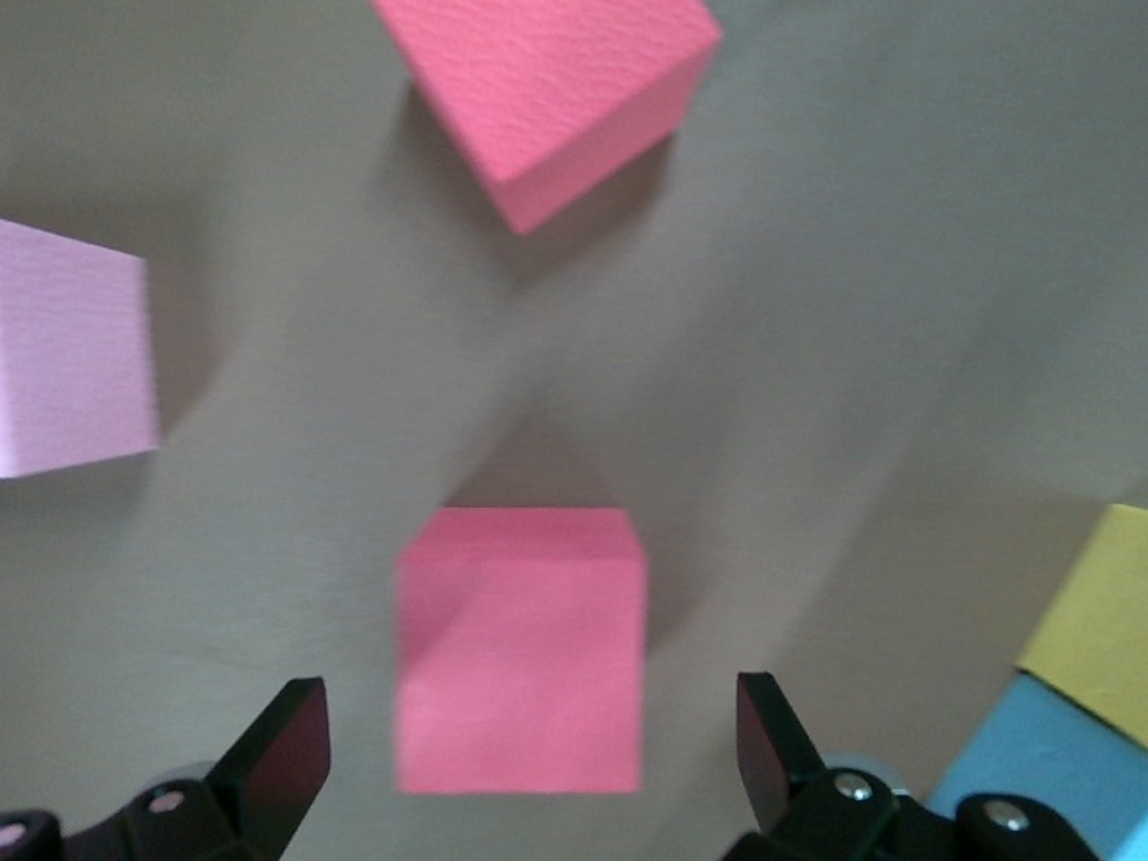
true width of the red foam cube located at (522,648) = 5.8 cm
